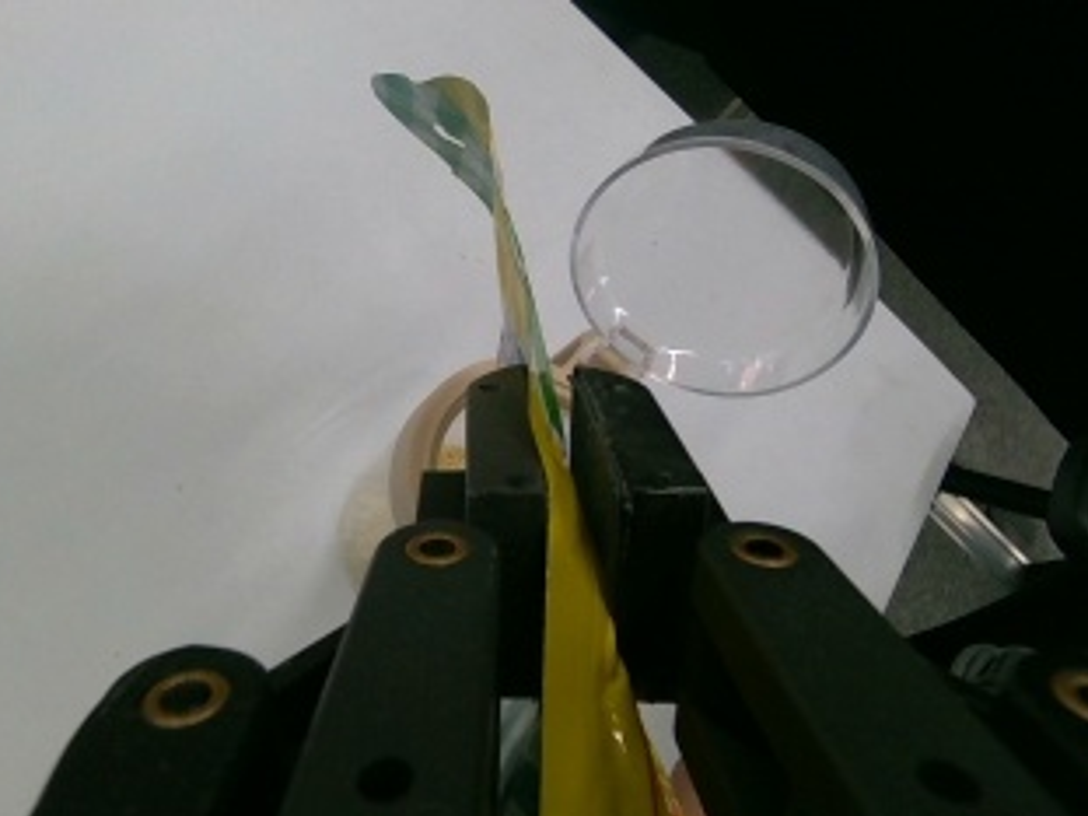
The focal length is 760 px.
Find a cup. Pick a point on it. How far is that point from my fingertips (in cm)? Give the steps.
Where the fingertips would meet: at (543, 434), depth ≈ 11.2 cm
Cup: at (722, 257), depth ≈ 20.8 cm
Ahead = object depth − fingertip depth = 20.8 − 11.2 = 9.6 cm
Right of the fingertips ≈ 5.8 cm
Down from the fingertips ≈ -4.7 cm
Straight-line distance = √(ahead² + right² + down²) = √(9.6² + 5.8² + (-4.7)²) = 12.2 cm
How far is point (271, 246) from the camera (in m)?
0.320
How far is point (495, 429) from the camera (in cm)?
9.9
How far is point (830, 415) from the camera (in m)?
0.407
